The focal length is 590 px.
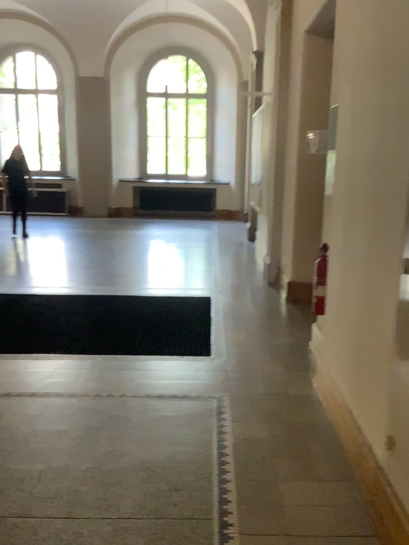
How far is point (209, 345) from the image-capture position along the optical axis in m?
4.64

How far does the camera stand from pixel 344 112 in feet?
9.52

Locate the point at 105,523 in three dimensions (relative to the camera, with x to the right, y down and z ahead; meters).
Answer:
(-0.40, 1.01, 2.35)

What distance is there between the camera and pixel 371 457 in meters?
2.47

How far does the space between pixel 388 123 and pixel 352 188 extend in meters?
0.56

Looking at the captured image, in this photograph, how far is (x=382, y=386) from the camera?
2.31m

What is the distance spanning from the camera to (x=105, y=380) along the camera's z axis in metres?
3.89

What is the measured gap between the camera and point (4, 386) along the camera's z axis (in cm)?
374

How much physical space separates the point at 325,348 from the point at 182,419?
913mm

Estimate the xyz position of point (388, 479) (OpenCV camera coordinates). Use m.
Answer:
(0.72, 0.81, 2.25)

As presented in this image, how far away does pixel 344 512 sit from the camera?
2453 millimetres

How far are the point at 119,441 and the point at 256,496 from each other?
84 cm

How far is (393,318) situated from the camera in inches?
84.5

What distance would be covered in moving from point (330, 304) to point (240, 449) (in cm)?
92

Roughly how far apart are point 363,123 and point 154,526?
2010 mm

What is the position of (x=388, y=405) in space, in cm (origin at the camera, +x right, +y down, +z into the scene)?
(71, 52, 224)

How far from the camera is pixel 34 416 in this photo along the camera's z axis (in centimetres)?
332
